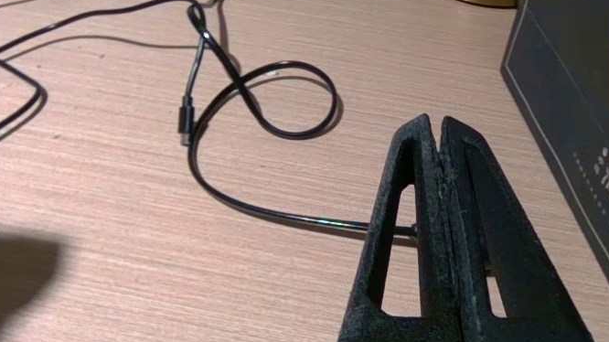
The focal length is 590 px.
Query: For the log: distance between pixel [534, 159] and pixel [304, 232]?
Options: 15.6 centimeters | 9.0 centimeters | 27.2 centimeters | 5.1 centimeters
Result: 15.6 centimeters
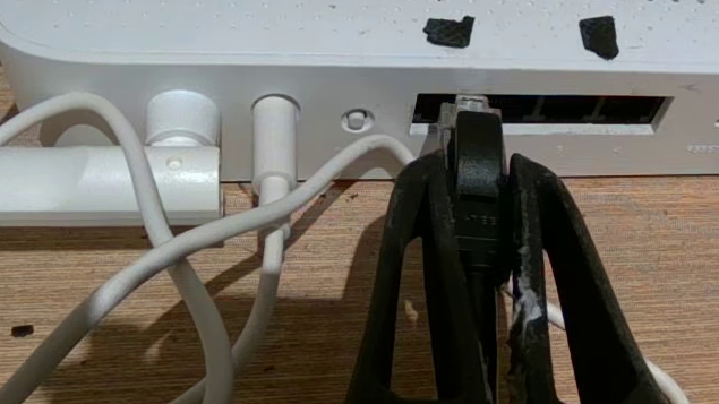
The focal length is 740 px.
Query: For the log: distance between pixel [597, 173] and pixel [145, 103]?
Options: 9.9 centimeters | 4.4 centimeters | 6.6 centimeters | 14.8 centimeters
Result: 9.9 centimeters
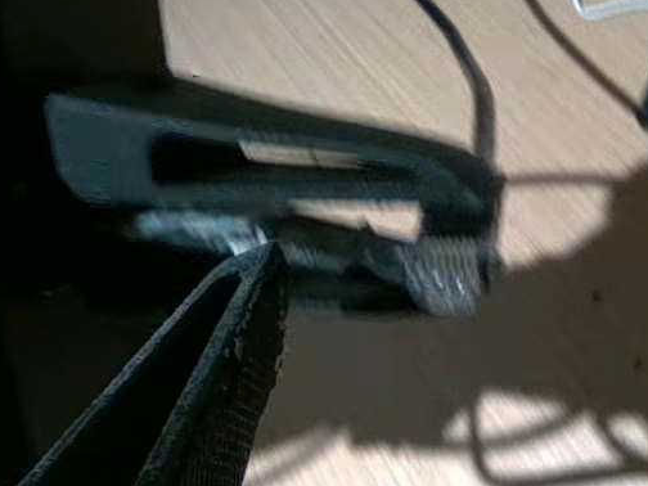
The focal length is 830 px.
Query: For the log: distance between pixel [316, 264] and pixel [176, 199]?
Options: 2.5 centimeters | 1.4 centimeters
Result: 2.5 centimeters
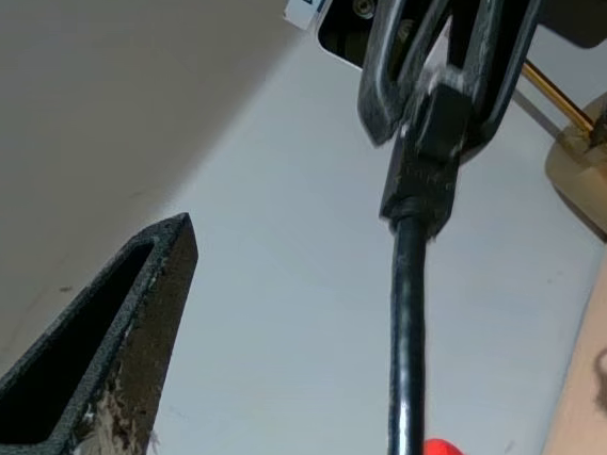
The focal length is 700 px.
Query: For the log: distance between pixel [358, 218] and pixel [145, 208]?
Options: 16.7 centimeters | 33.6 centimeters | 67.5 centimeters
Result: 16.7 centimeters
